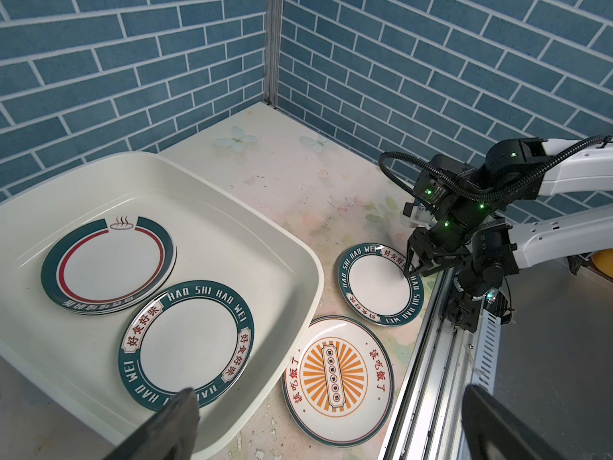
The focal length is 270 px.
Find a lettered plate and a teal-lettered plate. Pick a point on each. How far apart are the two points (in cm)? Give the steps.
Lettered plate: pixel (337, 376), depth ≈ 43.2 cm
Teal-lettered plate: pixel (188, 337), depth ≈ 40.6 cm
Gap in the image plane ≈ 23.5 cm
Depth gap = 43.2 - 40.6 = 2.6 cm
Straight-line distance = sqrt(gap in the image plane^2 + depth gap^2) = sqrt(23.5^2 + 2.6^2) = 23.6 cm
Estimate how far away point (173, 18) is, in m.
0.548
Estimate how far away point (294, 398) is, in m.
0.398
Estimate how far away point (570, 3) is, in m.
0.497
